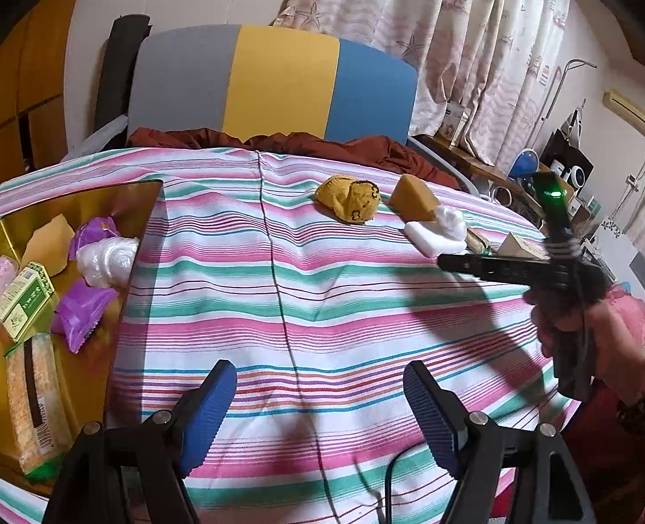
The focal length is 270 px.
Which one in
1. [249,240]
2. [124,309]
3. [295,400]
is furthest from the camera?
[249,240]

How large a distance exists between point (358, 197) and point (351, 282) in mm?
109

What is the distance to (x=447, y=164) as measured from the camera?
0.890m

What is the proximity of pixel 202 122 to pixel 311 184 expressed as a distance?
69.2cm

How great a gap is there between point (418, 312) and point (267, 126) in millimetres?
878

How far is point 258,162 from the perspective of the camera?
1.333 feet

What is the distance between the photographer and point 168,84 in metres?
0.663

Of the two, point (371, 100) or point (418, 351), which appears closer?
point (418, 351)

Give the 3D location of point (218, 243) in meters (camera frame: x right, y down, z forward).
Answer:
(-0.101, -0.019, 0.246)

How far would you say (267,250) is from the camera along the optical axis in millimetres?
250

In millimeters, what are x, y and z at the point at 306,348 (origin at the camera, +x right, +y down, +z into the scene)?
(-12, 62, 184)

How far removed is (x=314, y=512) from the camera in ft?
0.321

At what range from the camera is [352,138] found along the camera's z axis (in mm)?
983

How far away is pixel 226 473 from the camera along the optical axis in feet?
0.342

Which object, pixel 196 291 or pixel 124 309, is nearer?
pixel 124 309

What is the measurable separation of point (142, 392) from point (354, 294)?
188 millimetres

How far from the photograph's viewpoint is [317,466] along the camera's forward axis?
120 millimetres

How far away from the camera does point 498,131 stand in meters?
1.230

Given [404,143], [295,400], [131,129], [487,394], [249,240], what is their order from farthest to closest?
[404,143]
[131,129]
[249,240]
[487,394]
[295,400]

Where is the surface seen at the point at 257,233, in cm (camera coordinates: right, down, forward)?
(-6.5, -2.9, 26.0)

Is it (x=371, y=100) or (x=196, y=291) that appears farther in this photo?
(x=371, y=100)

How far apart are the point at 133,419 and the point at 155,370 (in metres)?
0.043

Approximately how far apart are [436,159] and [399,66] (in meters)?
0.449
